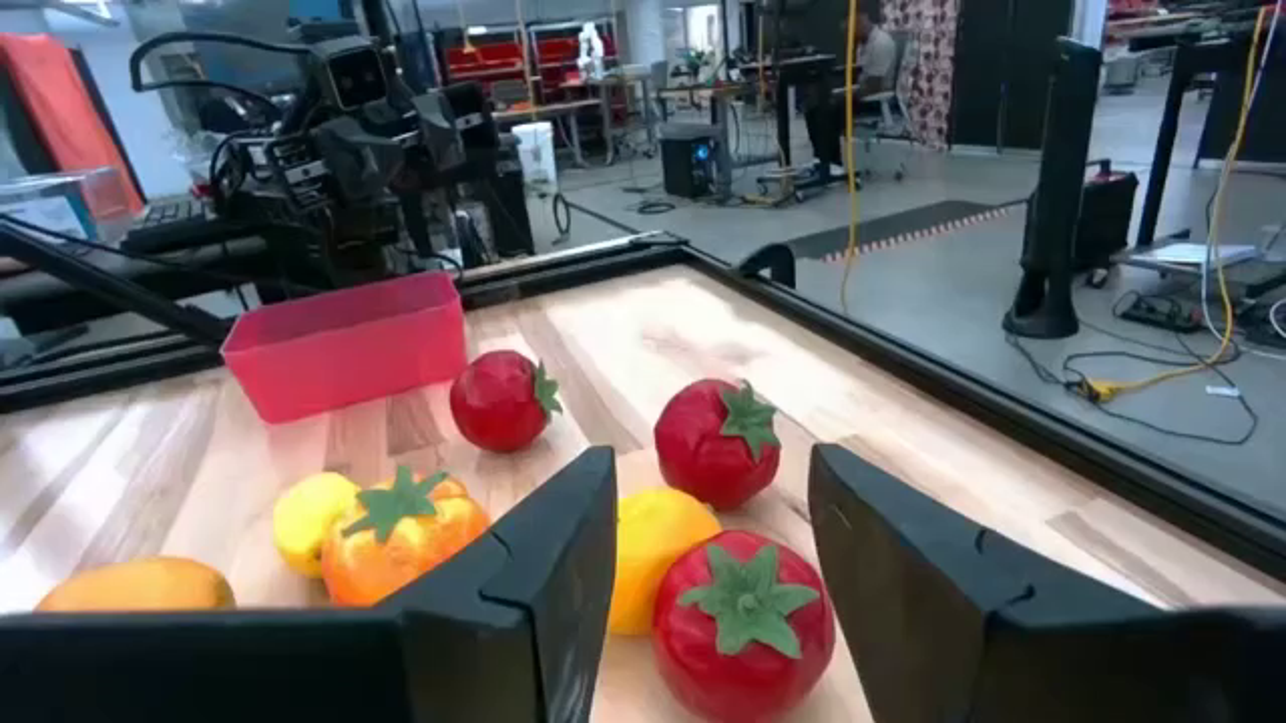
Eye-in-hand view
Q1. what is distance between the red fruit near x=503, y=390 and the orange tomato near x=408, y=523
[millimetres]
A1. 142 mm.

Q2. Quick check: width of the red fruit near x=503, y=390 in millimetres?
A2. 64 mm.

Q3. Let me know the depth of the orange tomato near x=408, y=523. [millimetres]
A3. 280 mm.

